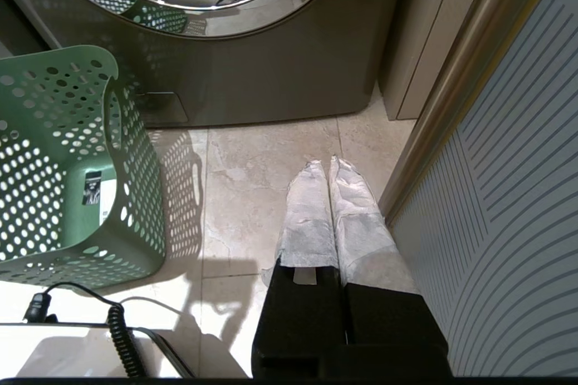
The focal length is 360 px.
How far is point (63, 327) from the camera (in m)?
0.47
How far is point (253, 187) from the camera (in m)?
0.85
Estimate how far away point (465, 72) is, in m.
0.24
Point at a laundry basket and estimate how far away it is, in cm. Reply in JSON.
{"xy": [23, 152], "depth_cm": 71.5}
